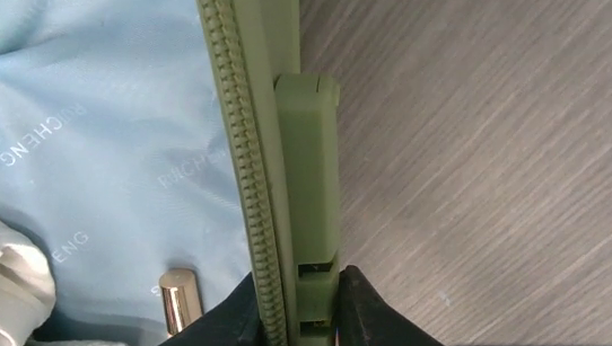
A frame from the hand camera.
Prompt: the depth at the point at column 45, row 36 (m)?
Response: It's 0.190m away.

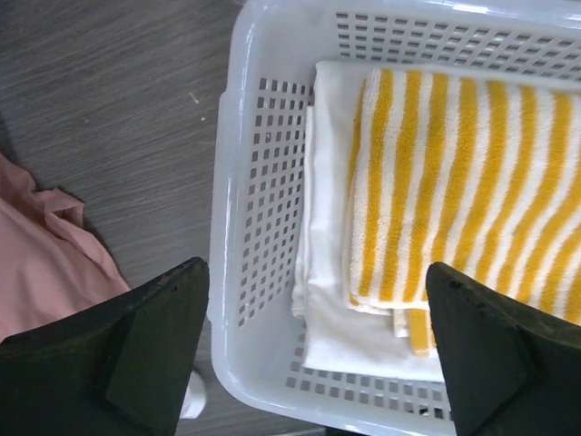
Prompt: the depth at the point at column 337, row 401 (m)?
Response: It's 0.266m away.

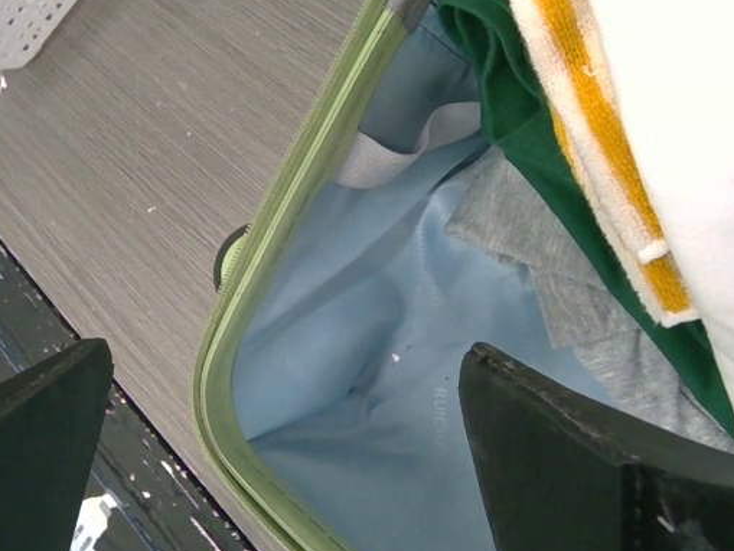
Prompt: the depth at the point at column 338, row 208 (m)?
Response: It's 0.265m away.

